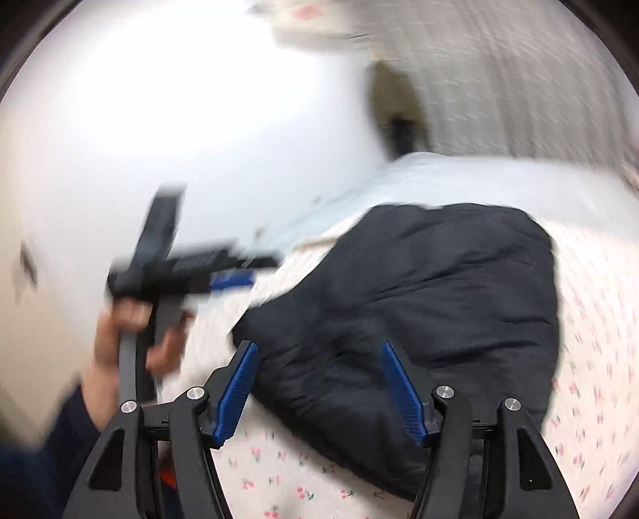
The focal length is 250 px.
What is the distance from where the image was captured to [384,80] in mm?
1625

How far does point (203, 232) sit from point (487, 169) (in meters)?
1.558

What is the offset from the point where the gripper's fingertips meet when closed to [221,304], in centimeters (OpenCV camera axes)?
(-22.6, 2.7, 39.6)

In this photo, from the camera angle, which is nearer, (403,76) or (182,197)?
(182,197)

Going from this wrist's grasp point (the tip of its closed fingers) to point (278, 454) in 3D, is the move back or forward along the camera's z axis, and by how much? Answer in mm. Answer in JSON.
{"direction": "forward", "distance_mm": 75}

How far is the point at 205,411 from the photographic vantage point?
66 mm

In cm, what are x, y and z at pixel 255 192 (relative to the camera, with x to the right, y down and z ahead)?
(-41.1, -54.6, 146.6)

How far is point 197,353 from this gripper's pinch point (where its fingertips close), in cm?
37.2

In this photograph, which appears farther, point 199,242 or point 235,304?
point 199,242

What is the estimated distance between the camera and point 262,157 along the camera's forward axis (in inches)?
56.31

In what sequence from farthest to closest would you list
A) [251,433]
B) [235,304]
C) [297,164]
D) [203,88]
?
[297,164] → [203,88] → [235,304] → [251,433]

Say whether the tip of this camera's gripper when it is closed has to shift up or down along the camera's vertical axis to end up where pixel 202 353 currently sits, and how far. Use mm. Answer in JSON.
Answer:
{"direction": "down", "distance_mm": 103}

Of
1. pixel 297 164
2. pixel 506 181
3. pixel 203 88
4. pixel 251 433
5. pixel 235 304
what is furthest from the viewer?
pixel 297 164

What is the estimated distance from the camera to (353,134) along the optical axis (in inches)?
73.38

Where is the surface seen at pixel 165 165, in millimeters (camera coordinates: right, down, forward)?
(-867, -630, 1070)

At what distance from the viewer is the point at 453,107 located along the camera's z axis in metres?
1.596

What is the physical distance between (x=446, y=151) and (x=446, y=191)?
68.25 inches

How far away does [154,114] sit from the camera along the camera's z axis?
921mm

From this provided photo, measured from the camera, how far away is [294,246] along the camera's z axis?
0.661 meters

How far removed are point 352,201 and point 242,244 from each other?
861 millimetres

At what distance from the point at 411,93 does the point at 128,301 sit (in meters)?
2.515

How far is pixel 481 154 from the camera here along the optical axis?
5.521 feet

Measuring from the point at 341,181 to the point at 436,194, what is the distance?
1.298 m

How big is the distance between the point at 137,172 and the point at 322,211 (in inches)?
42.15

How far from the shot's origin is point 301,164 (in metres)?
1.625

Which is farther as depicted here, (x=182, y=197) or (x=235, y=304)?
(x=182, y=197)

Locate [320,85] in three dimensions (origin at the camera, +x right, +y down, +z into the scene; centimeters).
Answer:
(0.4, -154.8, 152.5)
